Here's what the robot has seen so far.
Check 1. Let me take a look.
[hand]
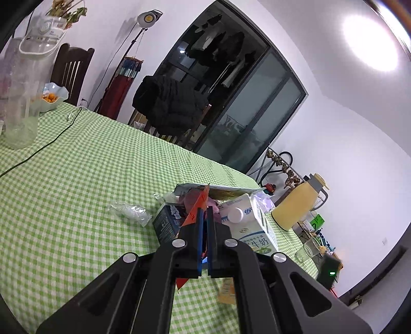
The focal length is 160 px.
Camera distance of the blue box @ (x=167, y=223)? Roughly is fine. 26 cm
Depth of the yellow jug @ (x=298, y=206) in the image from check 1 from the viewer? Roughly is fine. 63 cm
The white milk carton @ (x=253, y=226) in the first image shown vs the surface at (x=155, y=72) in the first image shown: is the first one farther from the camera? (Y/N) N
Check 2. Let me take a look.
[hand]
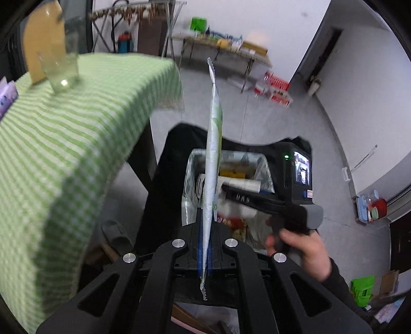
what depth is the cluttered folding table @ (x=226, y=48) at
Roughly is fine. 124 cm
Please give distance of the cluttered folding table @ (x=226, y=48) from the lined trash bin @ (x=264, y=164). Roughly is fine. 151 cm
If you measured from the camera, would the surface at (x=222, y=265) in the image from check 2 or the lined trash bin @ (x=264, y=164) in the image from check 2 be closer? the surface at (x=222, y=265) in the image from check 2
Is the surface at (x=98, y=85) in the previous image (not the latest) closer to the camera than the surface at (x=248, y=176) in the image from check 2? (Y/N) N
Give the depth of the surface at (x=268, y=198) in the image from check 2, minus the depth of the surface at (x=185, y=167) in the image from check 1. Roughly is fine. -40 cm
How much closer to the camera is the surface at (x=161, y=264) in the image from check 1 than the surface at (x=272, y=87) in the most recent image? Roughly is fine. 162 cm
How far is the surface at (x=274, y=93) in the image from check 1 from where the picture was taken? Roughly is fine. 215 cm
